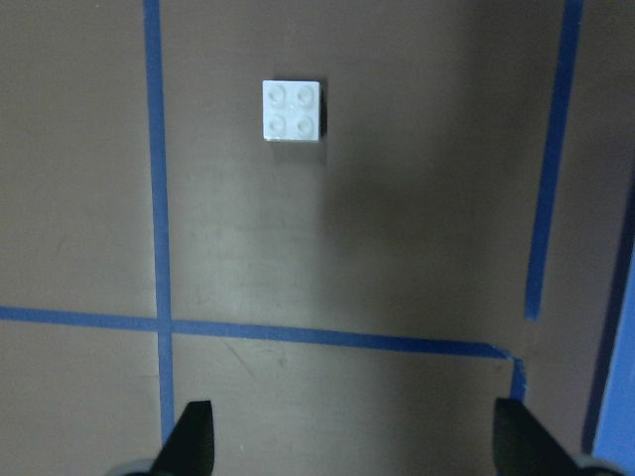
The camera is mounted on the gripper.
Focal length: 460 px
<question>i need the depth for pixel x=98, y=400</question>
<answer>approximately 33.5 cm</answer>
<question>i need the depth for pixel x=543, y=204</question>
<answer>approximately 28.1 cm</answer>
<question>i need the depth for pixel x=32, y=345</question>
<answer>approximately 33.0 cm</answer>
